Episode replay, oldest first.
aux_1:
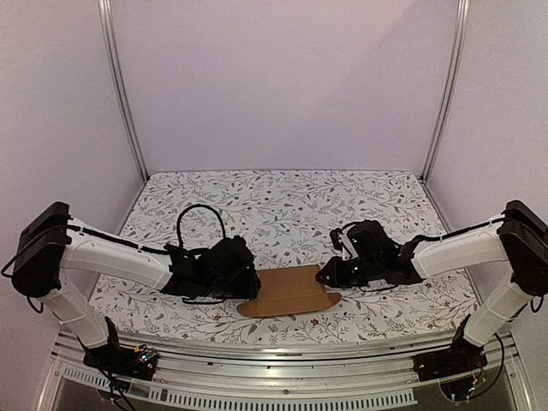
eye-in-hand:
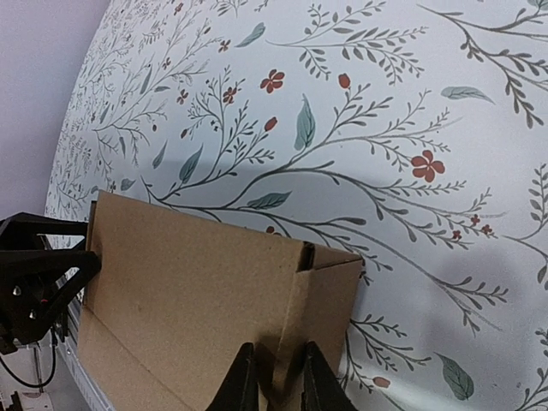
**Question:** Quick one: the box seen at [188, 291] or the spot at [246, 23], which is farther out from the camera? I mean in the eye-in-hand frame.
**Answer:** the spot at [246, 23]

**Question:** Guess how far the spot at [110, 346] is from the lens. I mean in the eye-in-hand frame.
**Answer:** around 15.3 cm

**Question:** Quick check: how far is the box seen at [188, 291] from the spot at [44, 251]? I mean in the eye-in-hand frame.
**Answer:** around 12.0 cm

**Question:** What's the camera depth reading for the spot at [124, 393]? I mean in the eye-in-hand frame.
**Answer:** around 13.6 cm

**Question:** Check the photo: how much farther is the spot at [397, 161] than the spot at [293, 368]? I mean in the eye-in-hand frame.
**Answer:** around 3.6 cm

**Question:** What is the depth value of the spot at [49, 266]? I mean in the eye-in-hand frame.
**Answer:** around 14.7 cm

